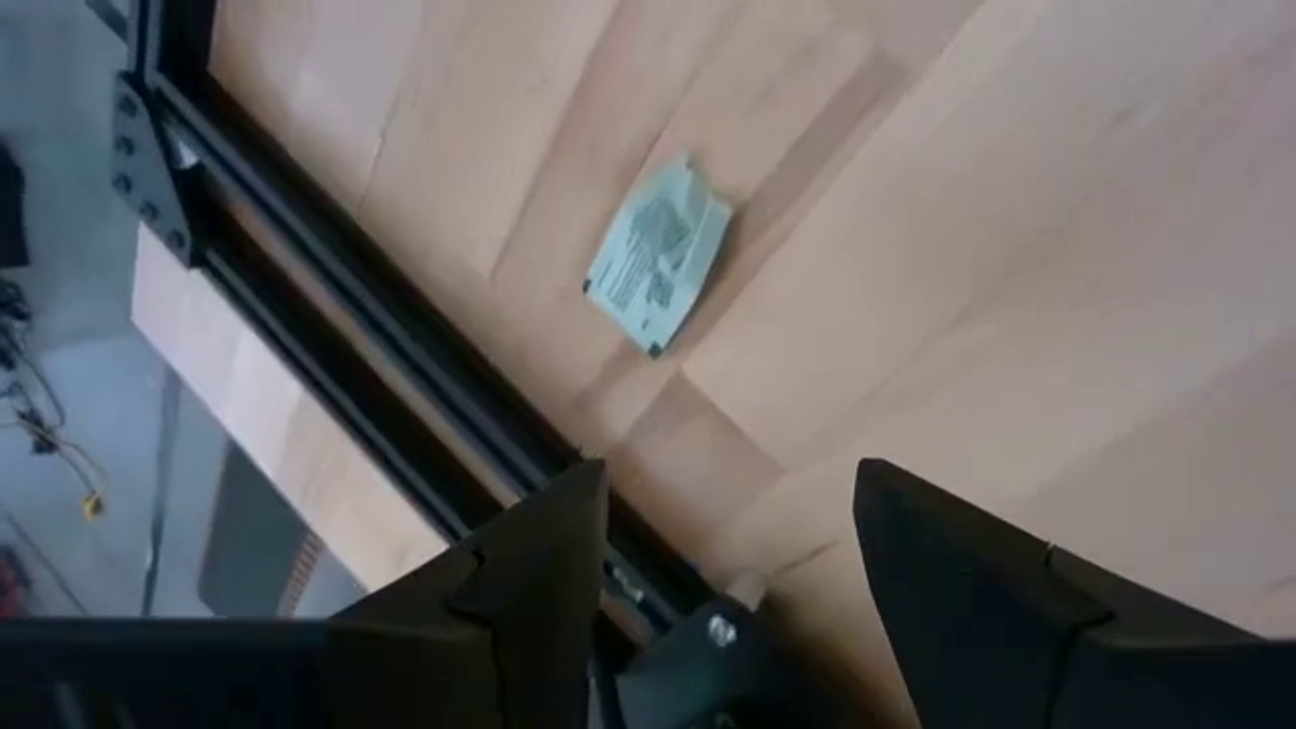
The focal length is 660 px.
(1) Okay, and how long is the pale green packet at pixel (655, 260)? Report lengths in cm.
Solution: 5.3 centimeters end to end.
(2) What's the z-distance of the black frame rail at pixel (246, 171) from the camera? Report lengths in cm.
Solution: That's 25.2 centimeters.
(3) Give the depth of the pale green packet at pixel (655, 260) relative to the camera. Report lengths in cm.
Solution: 19.2 centimeters from the camera.
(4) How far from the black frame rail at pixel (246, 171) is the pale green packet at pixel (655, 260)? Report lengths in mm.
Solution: Best guess: 175 millimeters.
